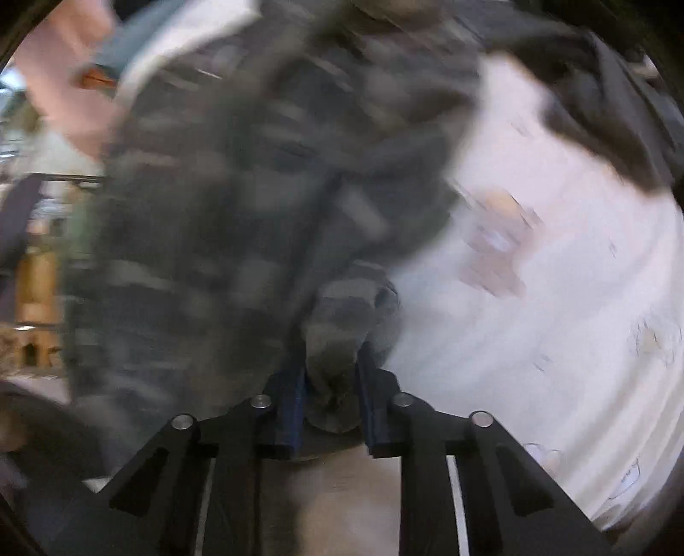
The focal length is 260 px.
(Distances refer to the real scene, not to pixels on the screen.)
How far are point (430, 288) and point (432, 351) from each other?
3.8 cm

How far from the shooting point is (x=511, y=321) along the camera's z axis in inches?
5.20

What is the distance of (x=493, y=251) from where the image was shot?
0.481 feet

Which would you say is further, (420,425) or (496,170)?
(496,170)

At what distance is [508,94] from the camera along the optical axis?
15.5 centimetres

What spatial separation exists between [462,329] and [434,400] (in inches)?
1.74

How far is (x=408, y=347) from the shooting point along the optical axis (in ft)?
0.48

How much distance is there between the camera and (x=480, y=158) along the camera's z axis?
0.16m

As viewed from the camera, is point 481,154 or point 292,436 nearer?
point 292,436

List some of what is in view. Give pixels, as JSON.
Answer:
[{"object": "camouflage pants", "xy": [334, 325]}]

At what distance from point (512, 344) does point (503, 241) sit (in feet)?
0.22

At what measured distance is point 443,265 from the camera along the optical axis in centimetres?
15.3

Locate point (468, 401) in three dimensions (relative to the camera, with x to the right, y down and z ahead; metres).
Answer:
(0.078, 0.067, 0.127)

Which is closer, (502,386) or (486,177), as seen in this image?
(502,386)

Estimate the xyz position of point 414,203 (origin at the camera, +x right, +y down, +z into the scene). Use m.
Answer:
(0.048, -0.048, 0.146)

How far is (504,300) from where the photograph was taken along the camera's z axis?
0.452 ft

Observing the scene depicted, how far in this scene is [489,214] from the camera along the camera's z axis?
0.496 feet

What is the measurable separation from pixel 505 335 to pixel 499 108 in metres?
0.19
